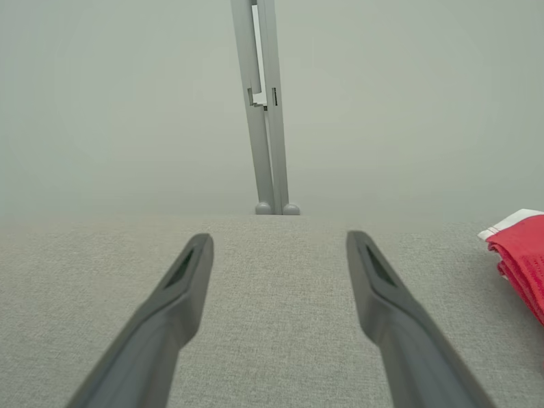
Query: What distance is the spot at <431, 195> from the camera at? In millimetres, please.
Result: 708 millimeters
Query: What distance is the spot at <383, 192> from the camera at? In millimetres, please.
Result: 728 millimeters
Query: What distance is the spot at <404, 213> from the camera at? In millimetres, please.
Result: 736 millimeters
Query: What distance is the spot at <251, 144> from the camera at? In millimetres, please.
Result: 751 millimeters
